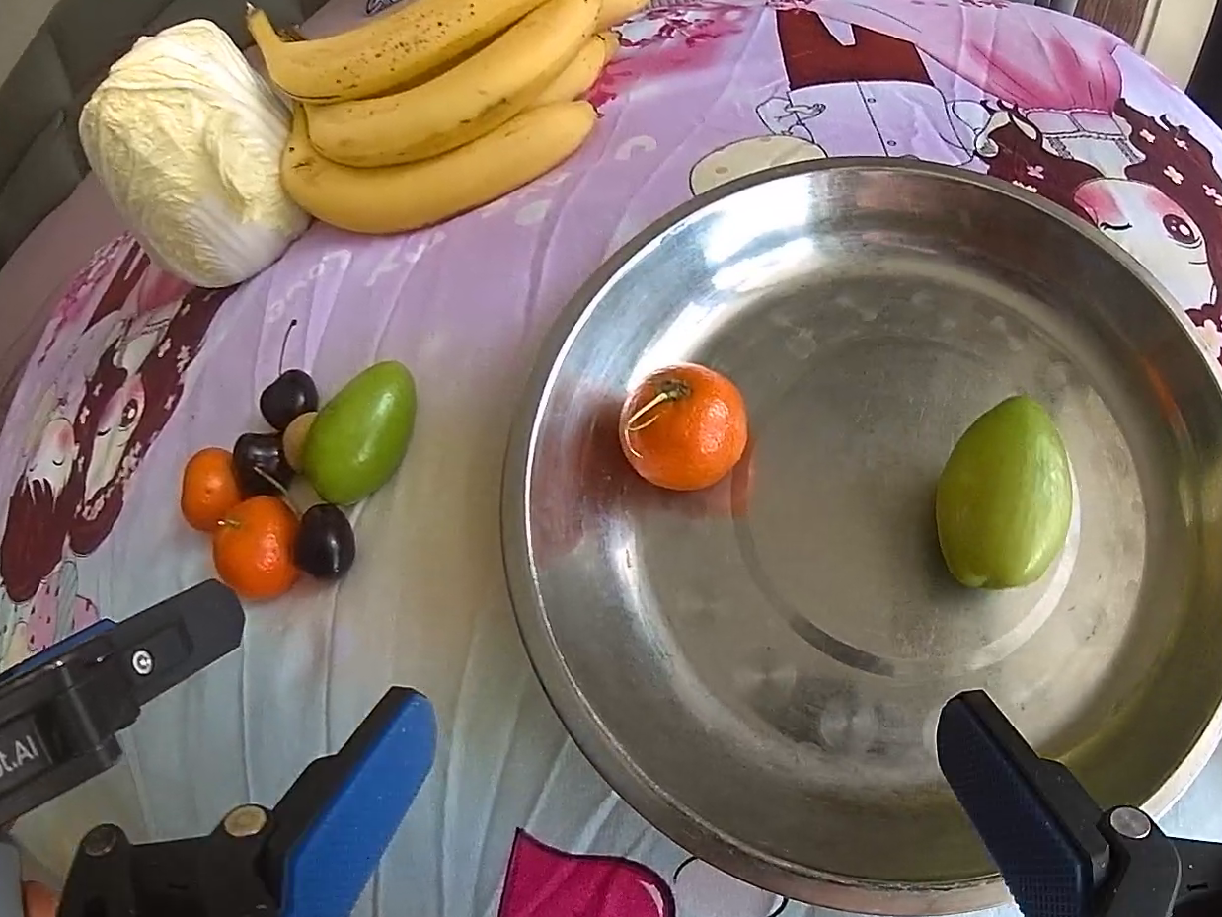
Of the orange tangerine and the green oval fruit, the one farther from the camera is the orange tangerine.
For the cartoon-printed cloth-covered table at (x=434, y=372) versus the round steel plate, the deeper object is the cartoon-printed cloth-covered table.
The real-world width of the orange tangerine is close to 0.04 m.
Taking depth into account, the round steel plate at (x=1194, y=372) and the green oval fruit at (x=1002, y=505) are 0.10 m apart.
